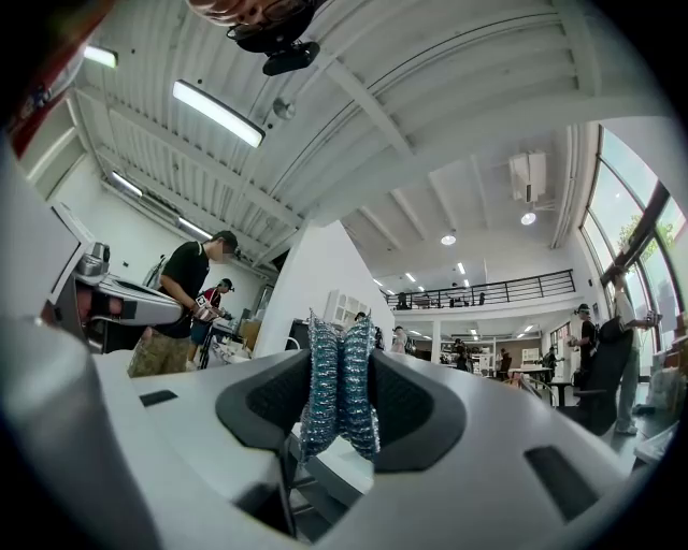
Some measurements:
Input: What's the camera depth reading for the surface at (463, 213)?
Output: 16.5 feet
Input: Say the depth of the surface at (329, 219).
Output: 6.9 feet
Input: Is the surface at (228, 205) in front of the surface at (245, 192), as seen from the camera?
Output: no
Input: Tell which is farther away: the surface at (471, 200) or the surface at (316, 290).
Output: the surface at (471, 200)
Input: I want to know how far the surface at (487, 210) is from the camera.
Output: 14.6 feet
